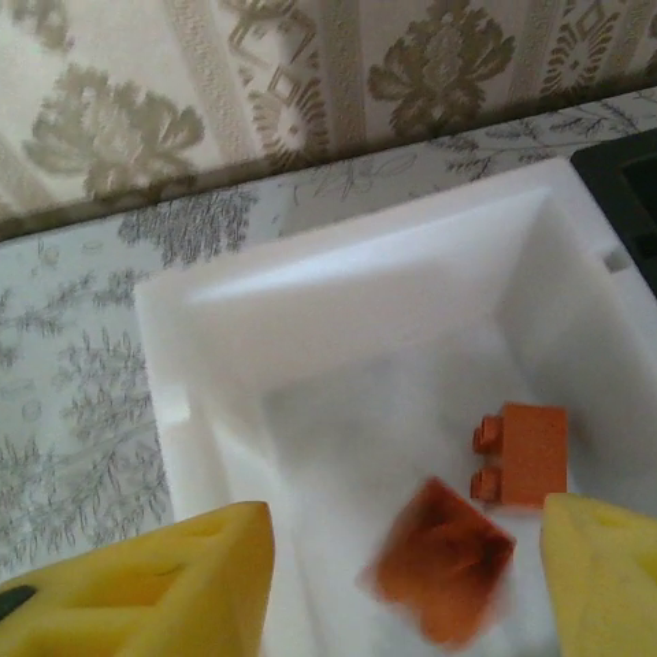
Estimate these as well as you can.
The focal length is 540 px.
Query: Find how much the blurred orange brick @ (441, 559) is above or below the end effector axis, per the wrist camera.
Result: Down 2.2 inches.
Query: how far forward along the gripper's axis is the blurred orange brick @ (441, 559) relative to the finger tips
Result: 1.6 inches.
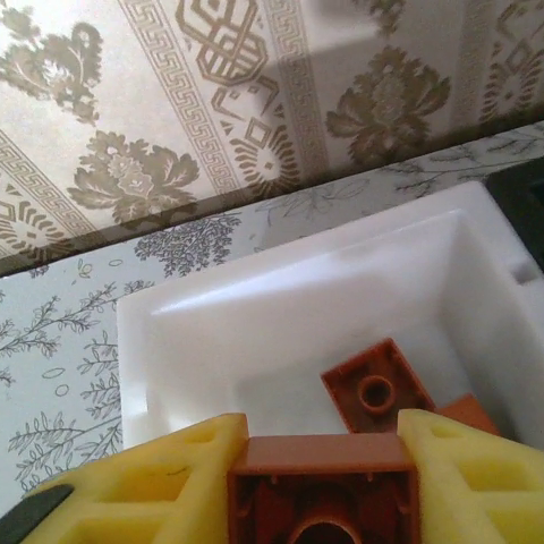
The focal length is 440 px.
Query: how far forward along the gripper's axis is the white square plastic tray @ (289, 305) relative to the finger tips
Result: 2.3 inches.
